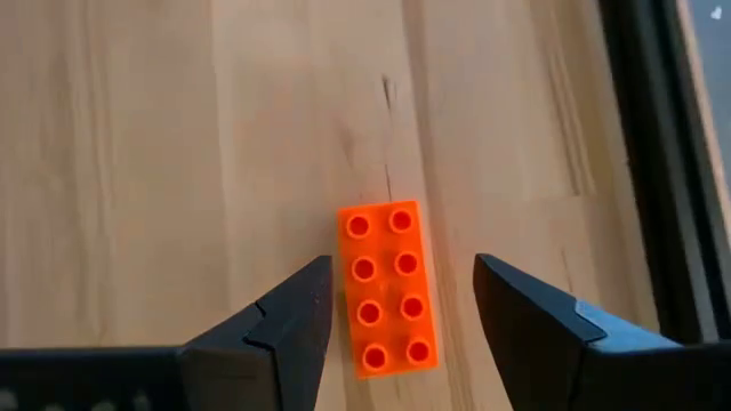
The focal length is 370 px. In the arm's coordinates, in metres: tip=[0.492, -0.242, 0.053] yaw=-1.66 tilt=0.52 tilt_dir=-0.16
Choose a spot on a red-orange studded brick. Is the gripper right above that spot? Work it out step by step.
Red-orange studded brick: at (388, 289)
Where the gripper would land: (396, 269)
Error right in the picture ≈ -0.002 m
Error up in the picture ≈ -0.007 m
Picture right, in the arm's axes = (cos(yaw), sin(yaw)) = (cos(-1.66), sin(-1.66)) = (-0.089, -0.996)
Picture up, in the arm's axes = (-sin(yaw), cos(yaw)) = (0.996, -0.089)
Move = error right * picture right + error up * picture up = -0.002 * (-0.089, -0.996) + (-0.007) * (0.996, -0.089) = (-0.007, 0.003) m
Target = tip + move = (0.492, -0.242) + (-0.007, 0.003) = (0.485, -0.239) m
Length of the move = sqrt((-0.007)^2 + 0.003^2) = 0.008 m
Lined up (within 0.02 m)? 0.008 < 0.02, so yes
